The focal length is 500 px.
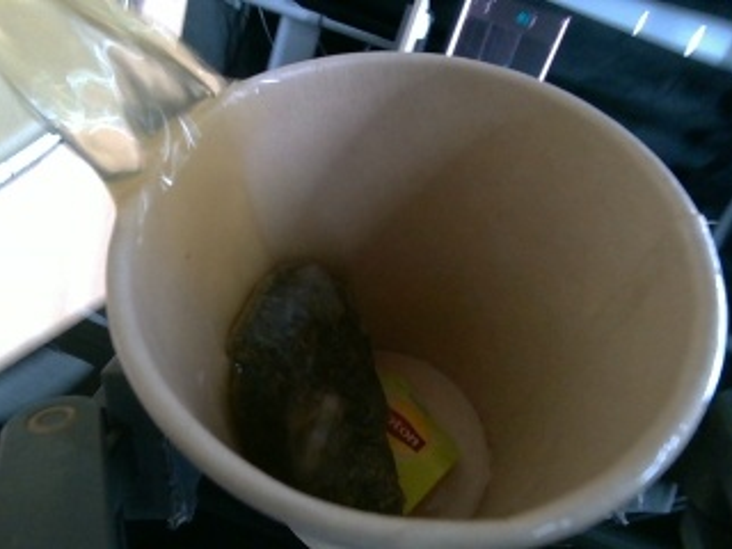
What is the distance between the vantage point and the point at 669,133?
71.04 inches

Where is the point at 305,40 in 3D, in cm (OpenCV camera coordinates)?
(-22.7, -87.0, 182.7)

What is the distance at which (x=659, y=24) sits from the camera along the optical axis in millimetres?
1655

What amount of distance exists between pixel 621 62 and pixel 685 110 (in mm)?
281

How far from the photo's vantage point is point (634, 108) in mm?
1788

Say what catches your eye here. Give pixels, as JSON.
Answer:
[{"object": "yellow tag", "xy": [412, 440]}, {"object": "cup", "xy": [538, 229]}, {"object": "wet dark tea bag", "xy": [309, 387]}]

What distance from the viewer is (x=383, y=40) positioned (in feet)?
5.772

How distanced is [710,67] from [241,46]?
1.702 metres

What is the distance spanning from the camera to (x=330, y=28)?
1797mm

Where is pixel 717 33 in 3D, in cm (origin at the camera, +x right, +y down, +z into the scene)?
(111.5, -77.0, 164.6)

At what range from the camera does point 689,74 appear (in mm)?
1708

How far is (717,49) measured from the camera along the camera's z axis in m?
1.663

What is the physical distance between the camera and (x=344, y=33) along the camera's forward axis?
1.796 metres
